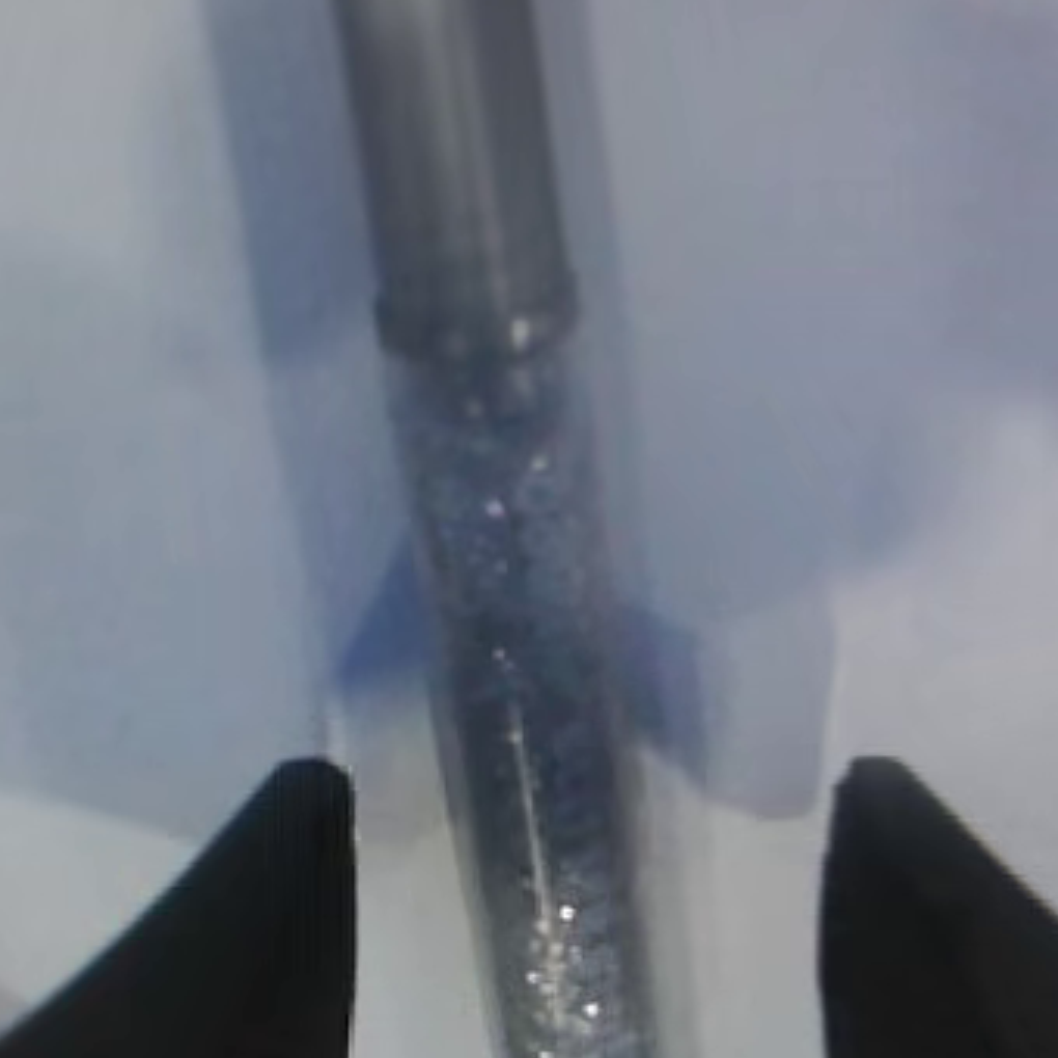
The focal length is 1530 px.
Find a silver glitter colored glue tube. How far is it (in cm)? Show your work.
Location: (474, 424)
Edges: (417, 549), (598, 523)
Span in pixels = √((598 - 417)² + (549 - 523)²) = 183 px
Physical span ≈ 1.3 cm
Distance from the camera = focal length × physical span / span in pixels = 1530 × 1.3 / 183 = 10.9 cm
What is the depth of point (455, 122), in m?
0.094
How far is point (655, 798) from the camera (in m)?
0.131
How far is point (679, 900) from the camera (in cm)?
13.5
